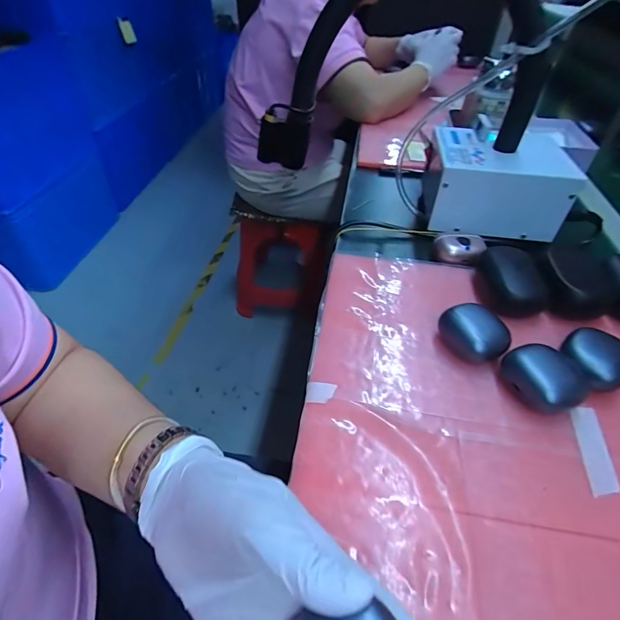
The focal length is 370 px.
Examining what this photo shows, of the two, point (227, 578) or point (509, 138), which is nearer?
point (227, 578)

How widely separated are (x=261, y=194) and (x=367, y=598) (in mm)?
969

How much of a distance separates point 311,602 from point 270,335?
1192 millimetres

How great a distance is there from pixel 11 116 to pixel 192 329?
116.7 centimetres

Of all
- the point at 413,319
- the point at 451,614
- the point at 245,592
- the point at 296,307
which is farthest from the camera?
the point at 296,307

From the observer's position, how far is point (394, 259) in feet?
1.43

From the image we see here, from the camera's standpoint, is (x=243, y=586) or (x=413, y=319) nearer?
(x=243, y=586)

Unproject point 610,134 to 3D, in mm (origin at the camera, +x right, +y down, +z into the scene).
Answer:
(945, -551, 1176)

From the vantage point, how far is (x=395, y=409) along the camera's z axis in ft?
0.96

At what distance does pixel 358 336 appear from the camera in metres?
0.35

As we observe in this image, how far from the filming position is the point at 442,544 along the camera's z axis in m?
0.23

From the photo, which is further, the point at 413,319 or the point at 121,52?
the point at 121,52

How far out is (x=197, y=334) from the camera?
1378 mm

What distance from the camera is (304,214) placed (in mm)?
1046

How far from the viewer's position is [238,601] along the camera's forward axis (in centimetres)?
17.0

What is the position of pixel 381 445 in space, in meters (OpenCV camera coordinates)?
(0.052, 0.099, 0.272)

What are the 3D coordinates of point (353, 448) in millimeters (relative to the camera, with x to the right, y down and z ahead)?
(31, 100, 272)

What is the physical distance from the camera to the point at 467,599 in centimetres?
20.9

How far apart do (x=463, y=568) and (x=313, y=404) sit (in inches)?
5.49

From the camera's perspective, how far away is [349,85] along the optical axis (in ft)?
2.30

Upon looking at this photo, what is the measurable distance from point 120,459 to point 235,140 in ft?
2.94

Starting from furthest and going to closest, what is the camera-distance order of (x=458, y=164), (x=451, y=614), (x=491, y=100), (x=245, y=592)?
1. (x=491, y=100)
2. (x=458, y=164)
3. (x=451, y=614)
4. (x=245, y=592)

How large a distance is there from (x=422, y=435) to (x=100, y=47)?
76.52 inches
